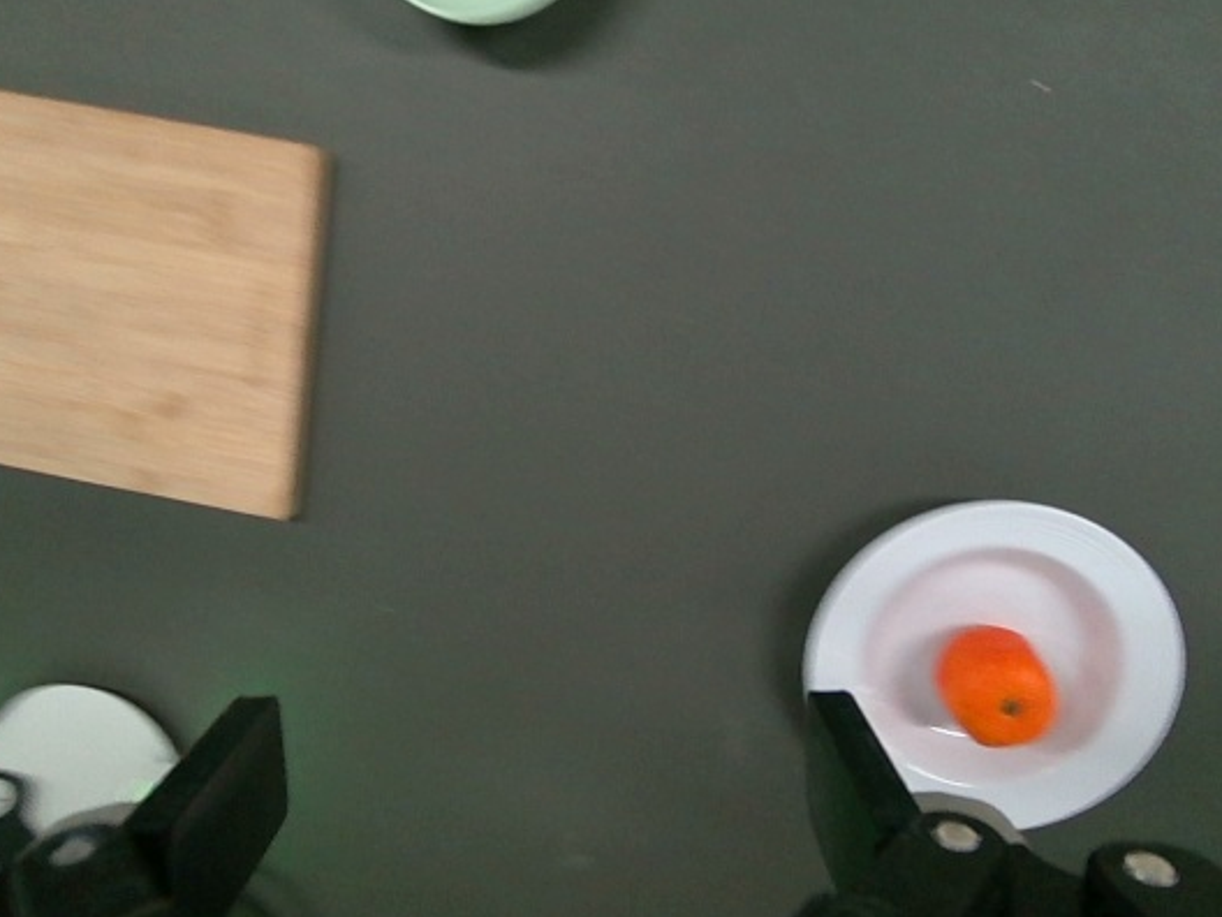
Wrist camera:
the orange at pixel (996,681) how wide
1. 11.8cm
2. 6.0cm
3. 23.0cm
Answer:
2
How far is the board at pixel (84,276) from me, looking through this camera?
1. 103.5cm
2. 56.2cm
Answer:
2
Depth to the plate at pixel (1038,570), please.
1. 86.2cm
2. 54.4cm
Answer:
2
